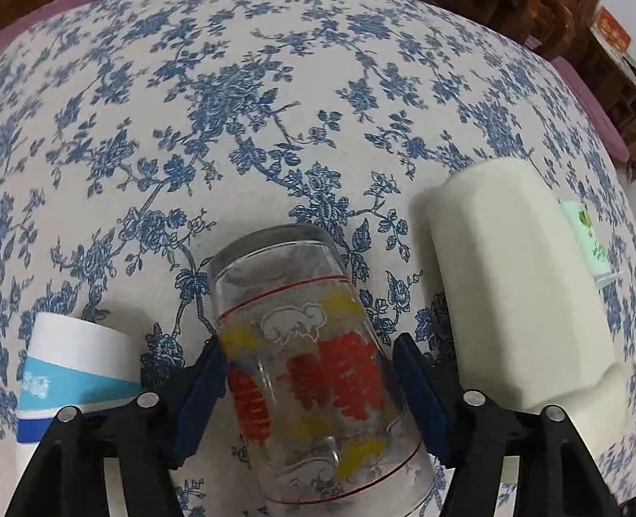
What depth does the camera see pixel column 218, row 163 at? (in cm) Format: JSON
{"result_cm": 16.0}
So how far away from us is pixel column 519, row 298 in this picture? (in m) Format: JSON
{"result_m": 0.093}
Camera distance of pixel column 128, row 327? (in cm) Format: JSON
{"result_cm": 12.4}
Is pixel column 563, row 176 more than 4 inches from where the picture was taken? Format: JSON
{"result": true}
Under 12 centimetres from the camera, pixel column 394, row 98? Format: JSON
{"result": false}
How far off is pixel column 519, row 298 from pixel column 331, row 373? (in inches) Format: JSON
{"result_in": 2.9}
